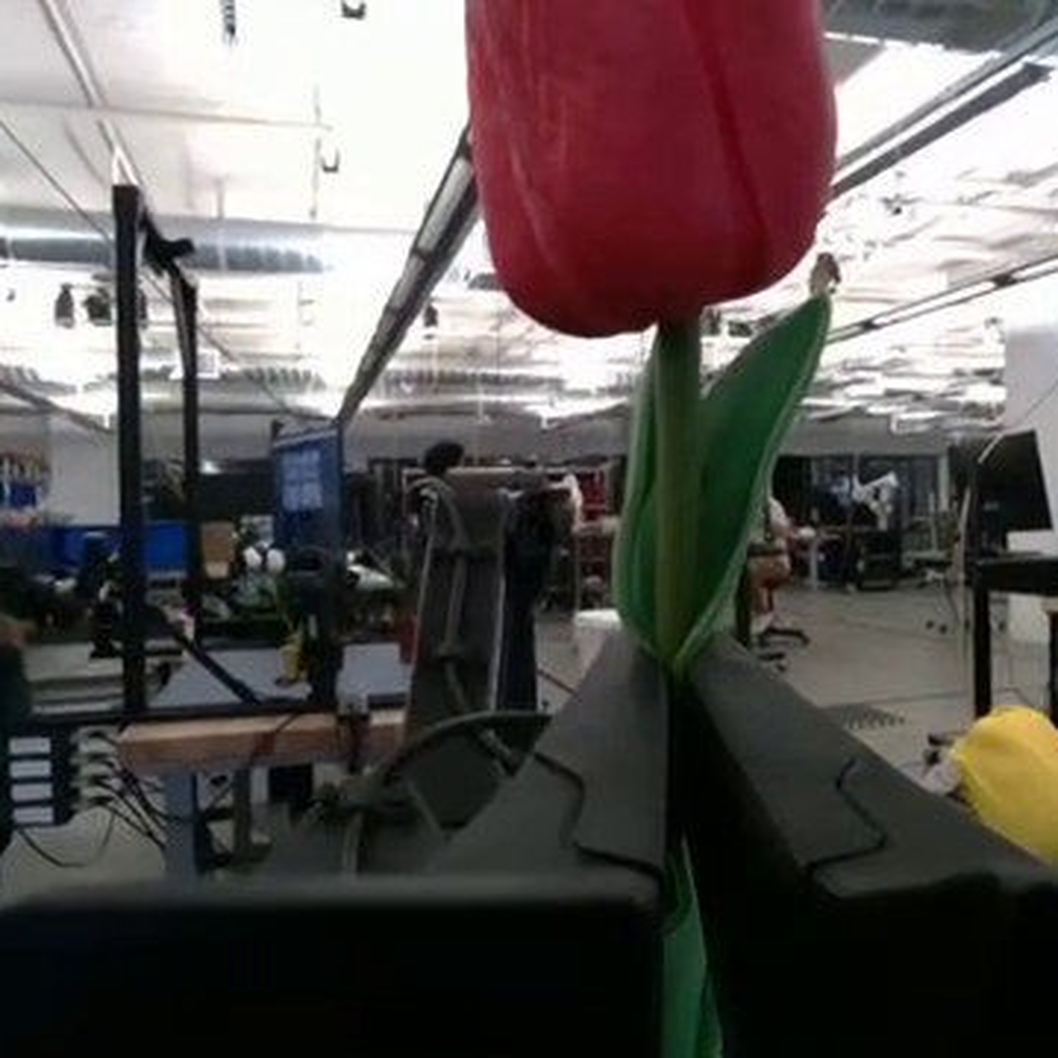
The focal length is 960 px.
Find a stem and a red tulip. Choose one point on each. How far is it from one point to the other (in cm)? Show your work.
Stem: at (680, 336), depth ≈ 9.5 cm
Red tulip: at (653, 101), depth ≈ 8.6 cm
Gap across the image ≈ 2.0 cm
Depth gap = 9.5 − 8.6 = 0.9 cm
Straight-line distance = √(gap across the image² + depth gap²) = √(2.0² + 0.9²) = 2.2 cm
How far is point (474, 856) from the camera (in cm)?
6.0
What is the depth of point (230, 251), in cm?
525.7
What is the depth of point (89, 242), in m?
5.169
